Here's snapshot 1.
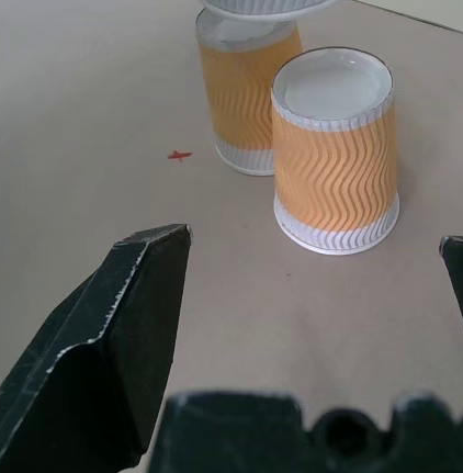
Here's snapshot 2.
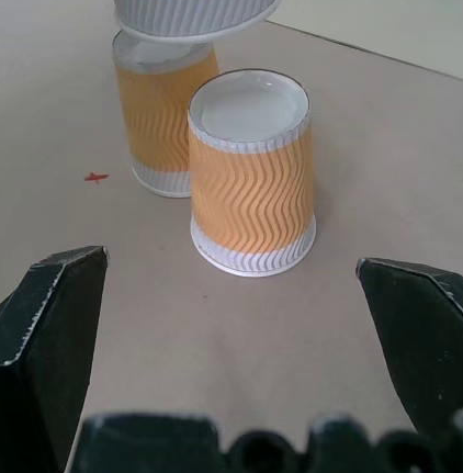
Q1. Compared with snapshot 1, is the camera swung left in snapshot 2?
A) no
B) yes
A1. A

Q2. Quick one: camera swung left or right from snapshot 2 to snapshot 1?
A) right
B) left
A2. B

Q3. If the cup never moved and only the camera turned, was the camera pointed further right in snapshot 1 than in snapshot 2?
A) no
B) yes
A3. A

